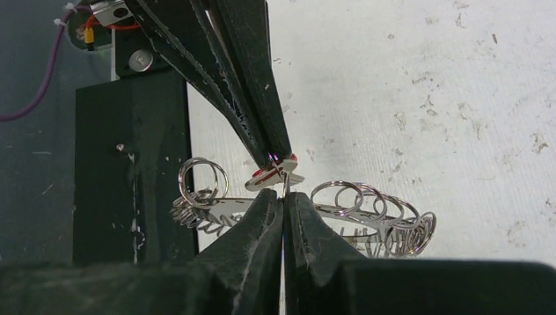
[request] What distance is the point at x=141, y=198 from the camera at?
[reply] ~413 mm.
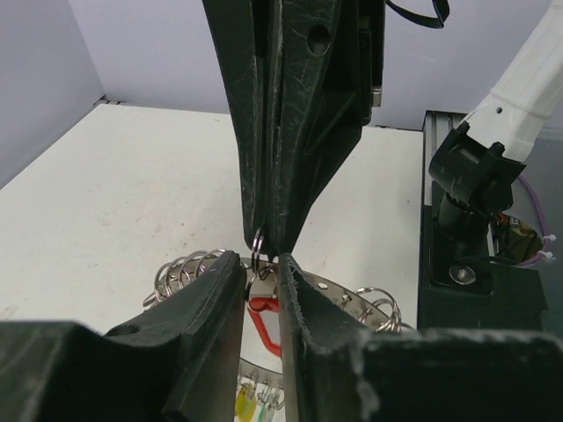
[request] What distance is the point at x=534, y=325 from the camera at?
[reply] ~420 mm.
